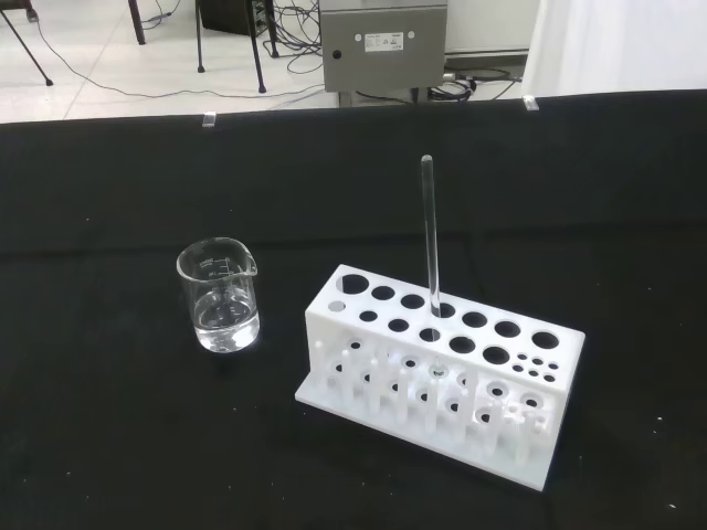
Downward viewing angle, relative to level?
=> 40°.
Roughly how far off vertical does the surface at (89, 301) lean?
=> 90°.
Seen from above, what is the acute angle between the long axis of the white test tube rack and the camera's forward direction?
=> 63°.
